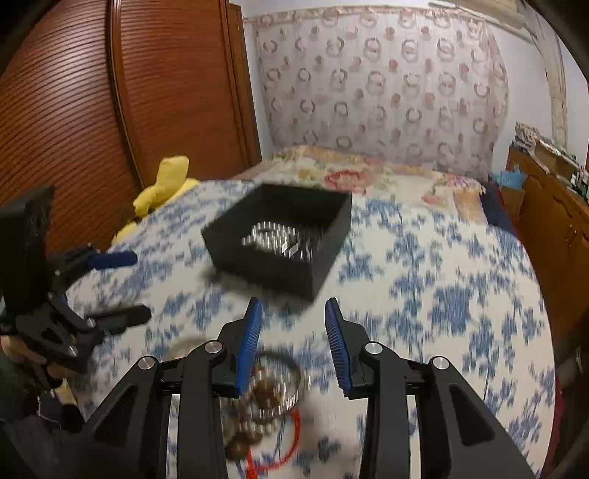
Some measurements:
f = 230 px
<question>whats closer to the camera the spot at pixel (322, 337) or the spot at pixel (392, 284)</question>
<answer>spot at pixel (322, 337)</answer>
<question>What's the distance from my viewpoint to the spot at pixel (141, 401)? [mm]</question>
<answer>42</answer>
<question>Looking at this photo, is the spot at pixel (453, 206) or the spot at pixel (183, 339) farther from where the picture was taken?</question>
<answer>spot at pixel (453, 206)</answer>
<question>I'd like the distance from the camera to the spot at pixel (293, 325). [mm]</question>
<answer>197</answer>
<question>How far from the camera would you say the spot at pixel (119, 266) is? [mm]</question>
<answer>198</answer>
